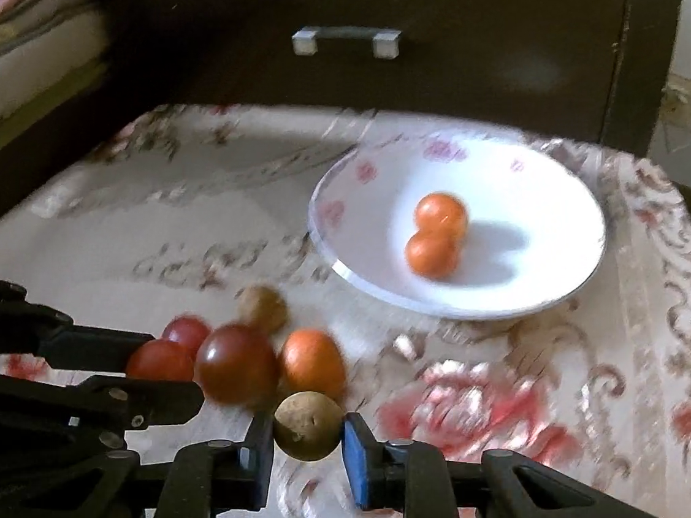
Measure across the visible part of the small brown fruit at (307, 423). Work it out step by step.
True span ≈ 2.2 cm
Edge pixels: (302, 461), (313, 392)
Span in pixels = √((313 - 302)² + (461 - 392)²) = 70 px
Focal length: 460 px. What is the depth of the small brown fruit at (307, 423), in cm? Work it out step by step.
Distance from the camera = focal length × true span / span in pixels = 460 × 2.2 / 70 = 14.5 cm
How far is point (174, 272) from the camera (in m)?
0.302
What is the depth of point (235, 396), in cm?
20.6
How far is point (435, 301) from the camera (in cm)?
24.3
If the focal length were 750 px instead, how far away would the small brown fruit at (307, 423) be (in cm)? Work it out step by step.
Distance from the camera = focal length × true span / span in pixels = 750 × 2.2 / 70 = 23.6 cm
